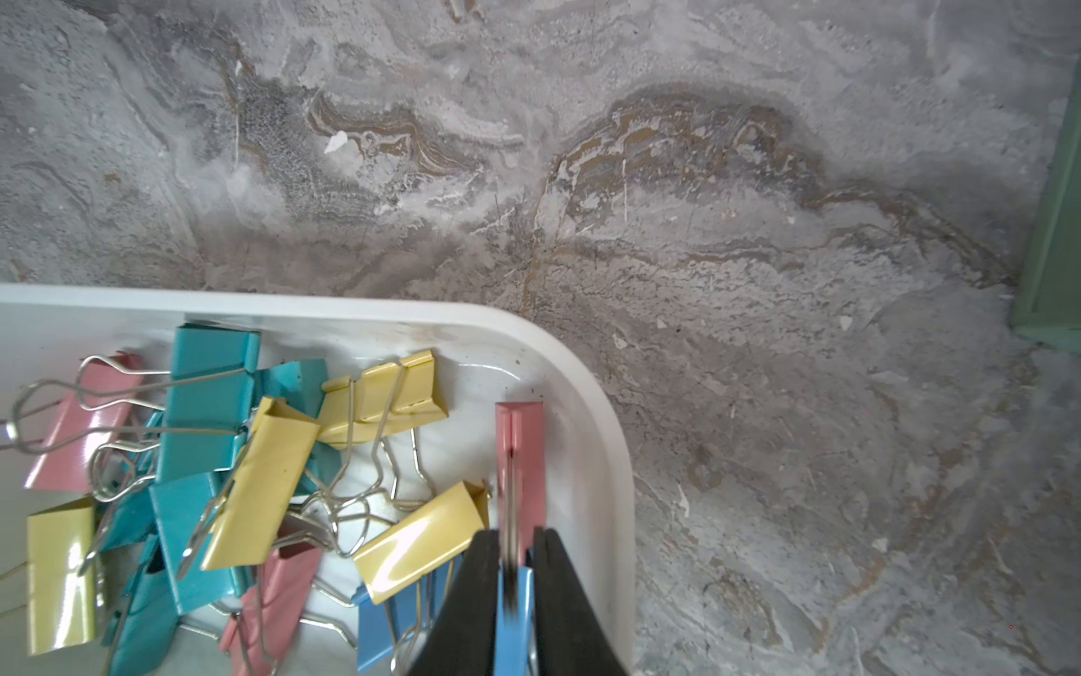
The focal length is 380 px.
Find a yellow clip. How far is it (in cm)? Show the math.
Pixel: (429, 538)
Endpoints: (409, 515), (441, 564)
Span in pixels = √((441 − 409)² + (564 − 515)²) = 59 px
Actual span ≈ 2.1 cm
Depth = focal length × actual span ÷ span in pixels = 380 × 2.1 ÷ 59 = 13.5 cm
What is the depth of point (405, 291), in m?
0.175
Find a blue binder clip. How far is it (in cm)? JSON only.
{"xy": [141, 630], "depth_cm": 15.4}
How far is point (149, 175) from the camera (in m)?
0.185
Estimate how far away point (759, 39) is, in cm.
17.1
